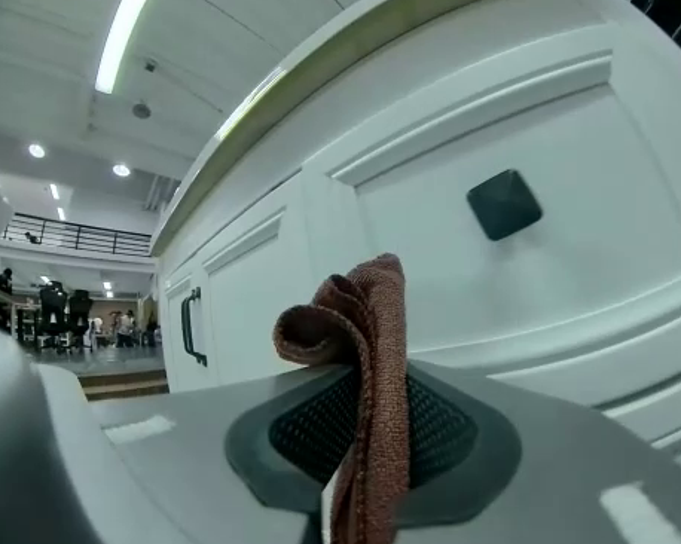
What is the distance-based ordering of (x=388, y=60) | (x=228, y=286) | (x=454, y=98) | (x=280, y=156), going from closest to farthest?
(x=454, y=98) → (x=388, y=60) → (x=280, y=156) → (x=228, y=286)

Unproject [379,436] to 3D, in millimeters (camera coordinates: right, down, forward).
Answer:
(13, 66, 79)

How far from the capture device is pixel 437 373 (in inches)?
3.35

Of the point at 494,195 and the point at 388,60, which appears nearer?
the point at 494,195

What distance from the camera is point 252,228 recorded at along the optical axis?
0.843ft

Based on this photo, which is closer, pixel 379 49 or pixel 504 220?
pixel 504 220

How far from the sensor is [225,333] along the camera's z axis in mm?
302

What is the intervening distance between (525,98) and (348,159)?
0.131 metres

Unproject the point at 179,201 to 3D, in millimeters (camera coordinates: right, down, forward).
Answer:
(-314, -126, 386)

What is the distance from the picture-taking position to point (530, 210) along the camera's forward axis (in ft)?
0.255

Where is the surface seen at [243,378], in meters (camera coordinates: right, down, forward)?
(-0.126, 0.135, 0.273)

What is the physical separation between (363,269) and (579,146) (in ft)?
0.464

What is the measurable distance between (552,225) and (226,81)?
2.975 metres

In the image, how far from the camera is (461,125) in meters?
0.109

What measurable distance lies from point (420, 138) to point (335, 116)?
0.102 m

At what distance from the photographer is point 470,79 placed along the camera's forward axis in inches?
3.89

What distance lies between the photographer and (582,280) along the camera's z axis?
74 millimetres

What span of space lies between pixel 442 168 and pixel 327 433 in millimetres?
153

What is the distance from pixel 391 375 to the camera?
0.294 ft

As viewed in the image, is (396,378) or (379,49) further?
(379,49)

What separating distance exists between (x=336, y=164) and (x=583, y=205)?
17.0cm

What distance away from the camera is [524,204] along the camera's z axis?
0.079 metres

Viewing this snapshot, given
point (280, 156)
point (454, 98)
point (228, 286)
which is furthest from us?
point (228, 286)
